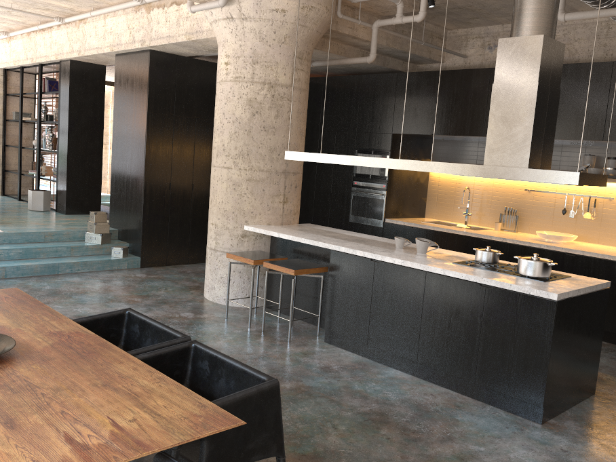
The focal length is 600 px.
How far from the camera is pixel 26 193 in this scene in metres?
12.9

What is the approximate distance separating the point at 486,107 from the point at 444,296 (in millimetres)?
3588

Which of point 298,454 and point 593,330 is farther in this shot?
point 593,330

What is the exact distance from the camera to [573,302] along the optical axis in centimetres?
432

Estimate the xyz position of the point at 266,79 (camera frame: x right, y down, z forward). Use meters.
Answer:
(-0.45, -1.64, 6.53)

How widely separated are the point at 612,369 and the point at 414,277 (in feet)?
7.43

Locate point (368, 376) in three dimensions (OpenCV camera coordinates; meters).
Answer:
(0.50, 1.20, 4.93)

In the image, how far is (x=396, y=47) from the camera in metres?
8.25

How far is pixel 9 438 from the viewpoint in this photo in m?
1.98

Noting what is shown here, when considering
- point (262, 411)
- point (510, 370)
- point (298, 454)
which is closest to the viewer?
point (262, 411)

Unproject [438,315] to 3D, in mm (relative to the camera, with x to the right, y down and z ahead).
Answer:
(1048, 675, 4810)

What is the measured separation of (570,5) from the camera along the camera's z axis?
717 centimetres

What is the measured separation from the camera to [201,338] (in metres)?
5.61

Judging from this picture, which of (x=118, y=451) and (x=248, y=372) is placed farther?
(x=248, y=372)

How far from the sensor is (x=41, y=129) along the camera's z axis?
12044mm

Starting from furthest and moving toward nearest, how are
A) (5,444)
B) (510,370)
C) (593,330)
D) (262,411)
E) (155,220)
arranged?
(155,220) → (593,330) → (510,370) → (262,411) → (5,444)

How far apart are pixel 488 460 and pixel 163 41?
6.27 meters

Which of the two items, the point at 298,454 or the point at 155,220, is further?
the point at 155,220

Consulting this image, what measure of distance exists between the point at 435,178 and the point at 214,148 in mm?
3814

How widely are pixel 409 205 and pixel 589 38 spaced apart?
3.26m

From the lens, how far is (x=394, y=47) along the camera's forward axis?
27.0 feet

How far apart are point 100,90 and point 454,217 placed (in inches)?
248

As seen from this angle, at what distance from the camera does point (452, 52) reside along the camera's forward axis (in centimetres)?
848
